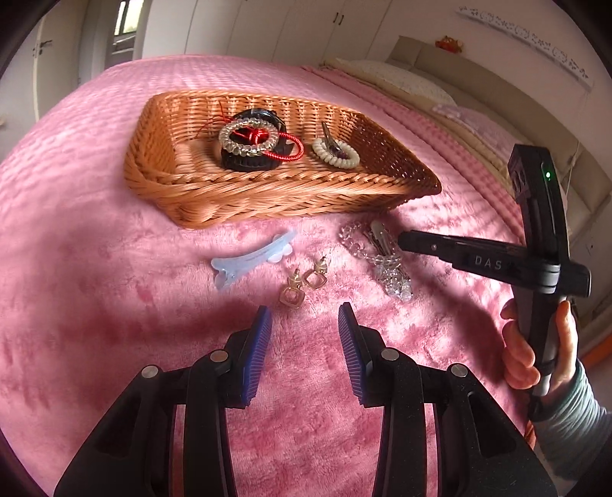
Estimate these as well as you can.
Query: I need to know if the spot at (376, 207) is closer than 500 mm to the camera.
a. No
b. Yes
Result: b
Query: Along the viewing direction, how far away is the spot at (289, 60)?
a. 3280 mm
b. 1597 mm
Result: b
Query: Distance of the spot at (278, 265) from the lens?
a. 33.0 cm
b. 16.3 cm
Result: b
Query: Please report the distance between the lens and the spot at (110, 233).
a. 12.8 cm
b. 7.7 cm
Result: a
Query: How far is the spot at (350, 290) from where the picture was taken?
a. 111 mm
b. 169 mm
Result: b
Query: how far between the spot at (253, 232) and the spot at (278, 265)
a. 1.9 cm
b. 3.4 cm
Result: b
